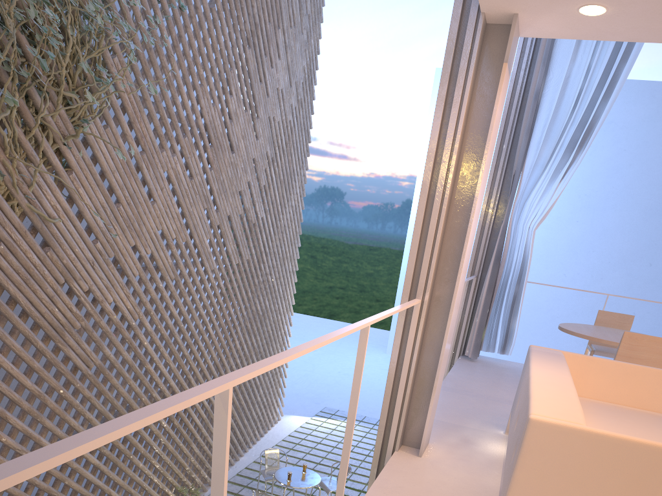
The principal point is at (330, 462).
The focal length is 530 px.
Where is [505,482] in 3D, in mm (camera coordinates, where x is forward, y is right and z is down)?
(1286, 421, 49)

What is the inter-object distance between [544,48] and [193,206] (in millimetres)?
1954

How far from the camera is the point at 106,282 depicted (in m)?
2.46

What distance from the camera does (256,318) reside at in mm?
4507

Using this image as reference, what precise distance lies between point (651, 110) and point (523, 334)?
3.41 meters

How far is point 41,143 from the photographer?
1.89 meters

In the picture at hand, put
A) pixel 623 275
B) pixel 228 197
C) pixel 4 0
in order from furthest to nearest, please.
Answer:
pixel 623 275, pixel 228 197, pixel 4 0

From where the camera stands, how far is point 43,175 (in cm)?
198

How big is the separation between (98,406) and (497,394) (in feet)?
6.41

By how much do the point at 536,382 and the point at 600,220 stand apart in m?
8.36

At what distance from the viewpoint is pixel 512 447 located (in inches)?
53.6

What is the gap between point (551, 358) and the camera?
172 centimetres

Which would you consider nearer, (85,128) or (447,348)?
(447,348)

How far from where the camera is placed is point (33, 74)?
6.16ft

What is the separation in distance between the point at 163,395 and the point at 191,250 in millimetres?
906

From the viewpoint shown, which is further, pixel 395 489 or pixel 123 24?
pixel 123 24

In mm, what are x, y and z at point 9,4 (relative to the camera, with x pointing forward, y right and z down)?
(1619, -979, -1394)

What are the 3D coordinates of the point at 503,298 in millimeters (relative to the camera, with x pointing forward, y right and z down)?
(3221, 1047, -992)

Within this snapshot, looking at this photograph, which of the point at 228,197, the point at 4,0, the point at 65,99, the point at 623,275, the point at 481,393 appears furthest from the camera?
the point at 623,275

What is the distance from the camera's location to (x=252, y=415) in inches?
197

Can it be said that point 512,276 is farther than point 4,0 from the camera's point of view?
Yes

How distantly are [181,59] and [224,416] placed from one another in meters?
2.94

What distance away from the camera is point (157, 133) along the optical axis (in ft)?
8.62
